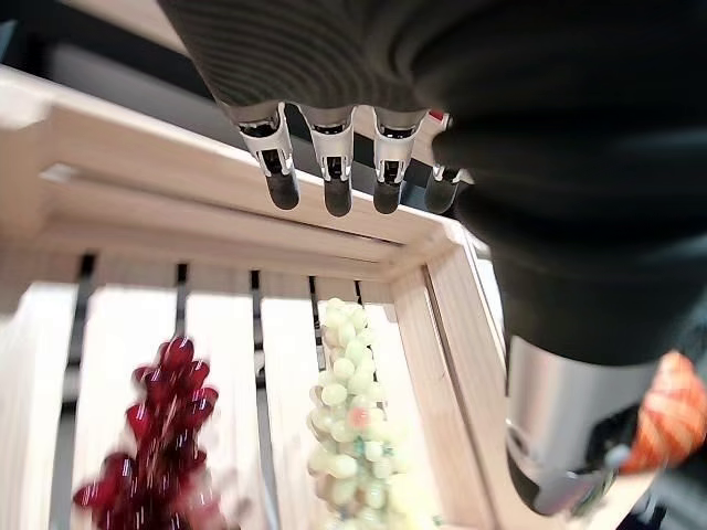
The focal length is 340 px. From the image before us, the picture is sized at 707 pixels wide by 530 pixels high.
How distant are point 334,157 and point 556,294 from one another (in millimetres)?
111

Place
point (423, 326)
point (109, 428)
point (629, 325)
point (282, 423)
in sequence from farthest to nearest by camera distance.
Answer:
point (423, 326) → point (282, 423) → point (109, 428) → point (629, 325)

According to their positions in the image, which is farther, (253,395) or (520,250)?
(253,395)

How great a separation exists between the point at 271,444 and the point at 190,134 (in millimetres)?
284

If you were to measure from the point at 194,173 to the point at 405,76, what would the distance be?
0.867 feet

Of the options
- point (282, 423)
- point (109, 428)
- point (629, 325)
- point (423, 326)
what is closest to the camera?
point (629, 325)

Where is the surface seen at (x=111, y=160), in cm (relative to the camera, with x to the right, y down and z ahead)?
(-18.1, -9.1, 25.2)

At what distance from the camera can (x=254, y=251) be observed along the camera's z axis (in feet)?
1.294

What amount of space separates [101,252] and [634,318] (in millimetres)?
381

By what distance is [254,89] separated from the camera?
7.9 centimetres

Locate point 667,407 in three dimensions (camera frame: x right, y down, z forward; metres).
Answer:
(0.461, 0.183, 0.520)

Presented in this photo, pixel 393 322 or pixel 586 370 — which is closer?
pixel 586 370

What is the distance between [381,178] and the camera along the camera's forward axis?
16.6 cm

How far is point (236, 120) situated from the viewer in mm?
99

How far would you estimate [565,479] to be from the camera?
0.314 ft

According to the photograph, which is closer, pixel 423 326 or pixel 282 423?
pixel 282 423

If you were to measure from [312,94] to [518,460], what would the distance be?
0.374ft

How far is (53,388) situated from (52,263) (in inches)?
4.06

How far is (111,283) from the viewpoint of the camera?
31.1 centimetres

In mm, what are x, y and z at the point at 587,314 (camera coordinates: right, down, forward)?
(45, 5, 69)

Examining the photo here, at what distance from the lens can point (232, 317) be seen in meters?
0.366

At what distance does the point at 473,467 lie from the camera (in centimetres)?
40.1

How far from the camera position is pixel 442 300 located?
45.8cm
